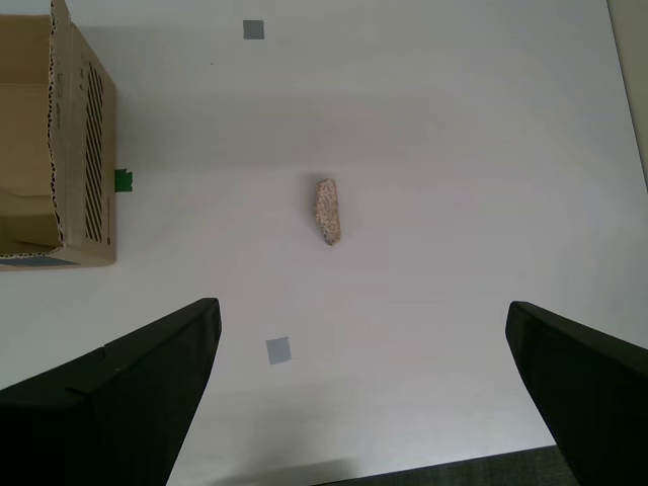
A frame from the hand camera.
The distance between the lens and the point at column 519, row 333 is 10.1 cm.
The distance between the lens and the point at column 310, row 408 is 40.5 cm.
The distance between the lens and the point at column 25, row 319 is 37.4 cm.
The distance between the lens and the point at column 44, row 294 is 37.9 cm.
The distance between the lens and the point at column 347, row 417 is 41.0 cm.
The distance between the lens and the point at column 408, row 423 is 41.9 cm.
